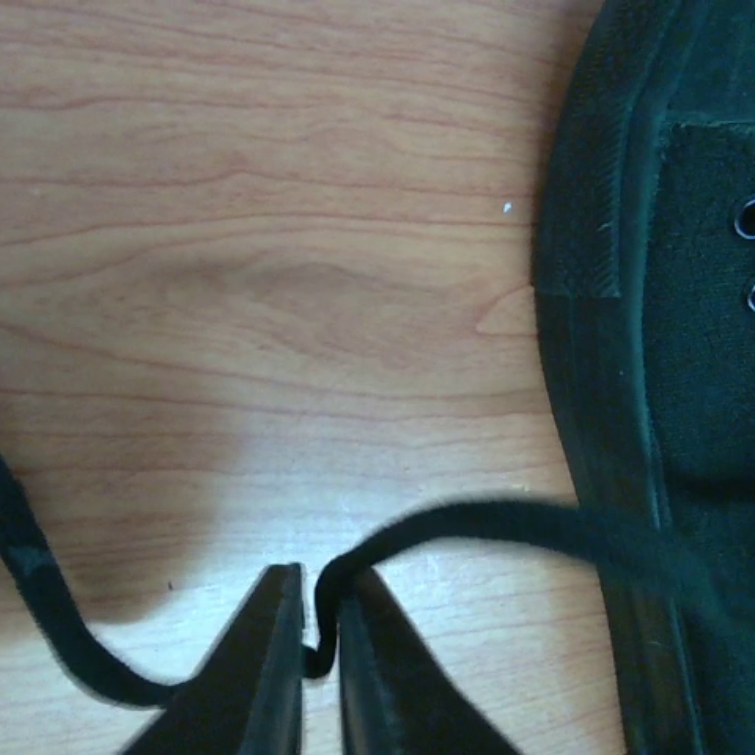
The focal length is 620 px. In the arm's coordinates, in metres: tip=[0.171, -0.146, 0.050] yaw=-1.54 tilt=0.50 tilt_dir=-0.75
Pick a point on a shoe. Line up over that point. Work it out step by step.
Shoe: pixel (681, 252)
Where the gripper would land: (255, 525)
Offset right in the picture ≈ 0.083 m
Offset up in the picture ≈ 0.058 m
Picture right, in the arm's axes = (cos(yaw), sin(yaw)) = (cos(-1.54), sin(-1.54)) = (0.031, -1.000)
Picture up, in the arm's axes = (-sin(yaw), cos(yaw)) = (1.000, 0.031)
Move = offset right × picture right + offset up × picture up = 0.083 × (0.031, -1.000) + 0.058 × (1.000, 0.031) = (0.061, -0.081) m
New position = tip + move = (0.171, -0.146) + (0.061, -0.081) = (0.232, -0.227) m
Distance to move = √(0.061² + (-0.081)²) = 0.101 m
Already lined up (within 0.02 m)? 0.101 ≥ 0.02, so no
